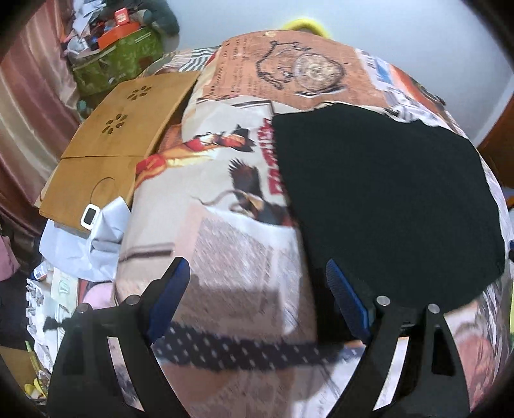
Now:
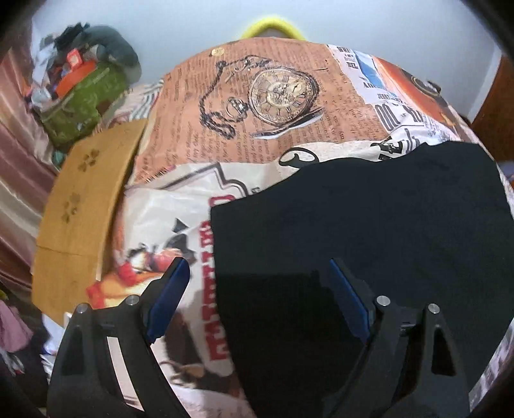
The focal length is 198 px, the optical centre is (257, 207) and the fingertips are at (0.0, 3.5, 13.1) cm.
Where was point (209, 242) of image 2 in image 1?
[265, 138]
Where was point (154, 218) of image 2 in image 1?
[219, 120]
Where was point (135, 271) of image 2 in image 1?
[202, 144]
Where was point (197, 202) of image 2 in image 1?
[254, 118]
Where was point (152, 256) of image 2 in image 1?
[220, 137]
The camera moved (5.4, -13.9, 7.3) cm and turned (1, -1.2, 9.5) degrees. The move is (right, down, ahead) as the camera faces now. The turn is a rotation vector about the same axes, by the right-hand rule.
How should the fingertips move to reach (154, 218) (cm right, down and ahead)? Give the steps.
Same point in image 1: (219, 120)
Lens distortion: too large to triangulate
Depth by eye ≈ 22.1 cm
Right of the camera ≈ -12.8 cm
Down from the camera ≈ 1.3 cm
Offset = (right, down, depth) - fingertips = (-12.8, 1.3, 22.1) - (0.0, 3.5, 13.1) = (-12.8, -2.2, 9.0) cm
Between the fingers? no
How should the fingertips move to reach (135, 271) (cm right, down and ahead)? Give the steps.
Same point in image 1: (202, 144)
Lens distortion: too large to triangulate
Depth by eye ≈ 18.0 cm
Right of the camera ≈ -13.6 cm
Down from the camera ≈ 7.1 cm
Offset = (right, down, depth) - fingertips = (-13.6, 7.1, 18.0) - (0.0, 3.5, 13.1) = (-13.6, 3.6, 4.9) cm
Between the fingers? no
